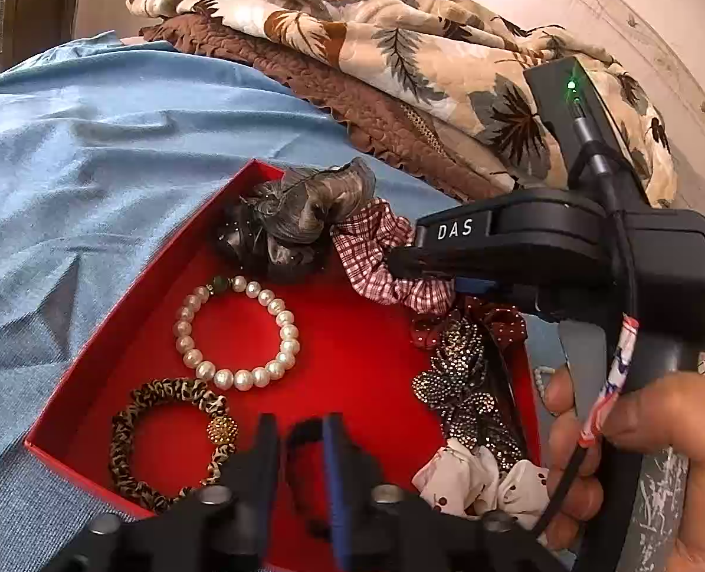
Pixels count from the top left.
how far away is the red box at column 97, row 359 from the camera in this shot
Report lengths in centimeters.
11.5 centimeters.
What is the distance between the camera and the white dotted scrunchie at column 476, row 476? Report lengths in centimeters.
14.6 centimeters.
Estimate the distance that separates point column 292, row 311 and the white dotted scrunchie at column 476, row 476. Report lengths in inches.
5.3 inches.
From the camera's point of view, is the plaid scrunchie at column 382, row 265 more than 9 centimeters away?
Yes.
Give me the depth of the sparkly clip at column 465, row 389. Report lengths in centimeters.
18.3 centimeters.
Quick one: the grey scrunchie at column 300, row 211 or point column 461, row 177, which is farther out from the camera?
Point column 461, row 177.
